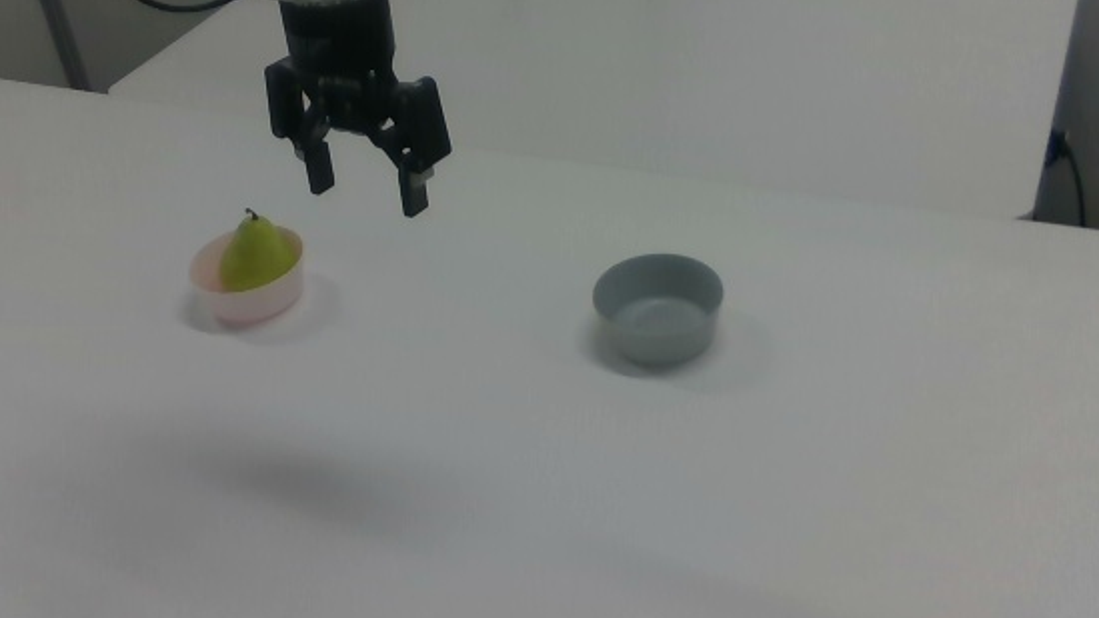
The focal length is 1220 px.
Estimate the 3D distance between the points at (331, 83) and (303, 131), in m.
0.057
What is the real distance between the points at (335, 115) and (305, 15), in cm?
8.9
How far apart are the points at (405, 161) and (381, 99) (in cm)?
4.7
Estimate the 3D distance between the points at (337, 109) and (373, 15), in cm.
8.3
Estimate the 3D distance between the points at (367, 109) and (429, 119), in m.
0.047
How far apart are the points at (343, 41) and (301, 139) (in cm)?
11.7
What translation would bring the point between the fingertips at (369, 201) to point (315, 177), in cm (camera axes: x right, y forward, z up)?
-4.2, 1.2, 1.8
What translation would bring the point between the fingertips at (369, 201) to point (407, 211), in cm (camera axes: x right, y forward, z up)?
3.1, -3.6, -0.8
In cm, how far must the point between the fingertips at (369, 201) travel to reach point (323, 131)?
6.4
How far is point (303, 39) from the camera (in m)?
0.819
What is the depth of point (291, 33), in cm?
82.5
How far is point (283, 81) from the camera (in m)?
0.894
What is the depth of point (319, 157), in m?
0.922
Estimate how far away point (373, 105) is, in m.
0.846
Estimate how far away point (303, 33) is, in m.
0.817
